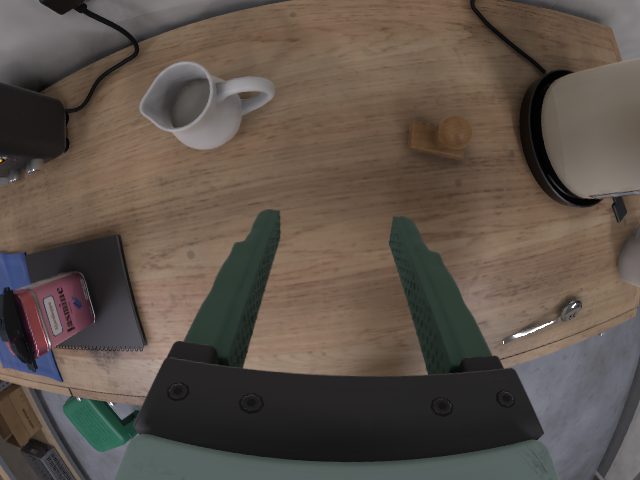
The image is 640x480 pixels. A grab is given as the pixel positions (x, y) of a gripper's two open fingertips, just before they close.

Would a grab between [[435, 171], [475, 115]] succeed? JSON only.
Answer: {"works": true}

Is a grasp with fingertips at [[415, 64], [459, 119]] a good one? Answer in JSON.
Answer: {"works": false, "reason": "finger_hits_object"}

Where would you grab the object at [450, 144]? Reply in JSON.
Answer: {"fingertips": [[435, 110], [459, 159]]}

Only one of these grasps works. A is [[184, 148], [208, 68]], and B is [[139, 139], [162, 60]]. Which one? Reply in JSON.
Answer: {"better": "A", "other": "slips"}

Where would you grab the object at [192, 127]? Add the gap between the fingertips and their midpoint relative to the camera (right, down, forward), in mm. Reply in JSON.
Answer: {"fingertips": [[166, 140], [226, 74]], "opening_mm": 80, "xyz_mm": [-112, -119, 251]}

